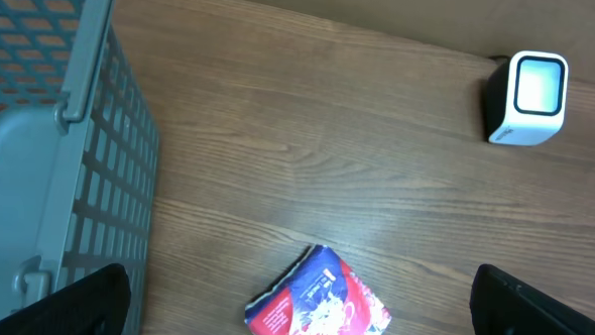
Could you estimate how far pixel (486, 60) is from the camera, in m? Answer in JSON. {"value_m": 0.581}
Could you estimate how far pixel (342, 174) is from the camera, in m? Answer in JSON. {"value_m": 0.497}
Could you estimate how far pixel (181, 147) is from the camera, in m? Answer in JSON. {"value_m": 0.493}
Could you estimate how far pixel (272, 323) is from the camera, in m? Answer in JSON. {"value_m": 0.376}
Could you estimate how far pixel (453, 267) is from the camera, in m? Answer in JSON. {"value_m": 0.464}
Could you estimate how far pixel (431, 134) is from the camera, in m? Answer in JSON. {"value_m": 0.528}
